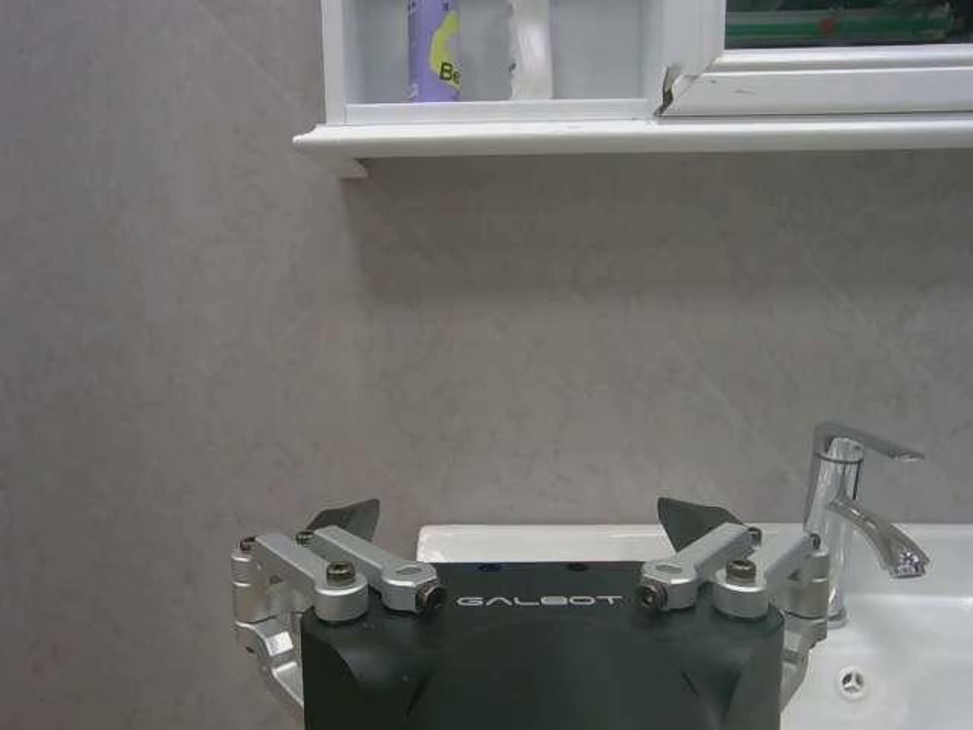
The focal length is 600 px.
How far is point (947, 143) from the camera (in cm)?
47.9
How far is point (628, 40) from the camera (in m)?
0.577
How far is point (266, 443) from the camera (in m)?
0.652
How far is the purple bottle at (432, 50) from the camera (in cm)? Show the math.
Real span: about 4.1 cm
Opposite edges: (410, 51), (458, 50)
Apparent span = sqrt((458 - 410)^2 + (51 - 50)^2) = 48 px
Distance = focal length * real span / apparent span = 600 * 4.1 / 48 = 51.2 cm
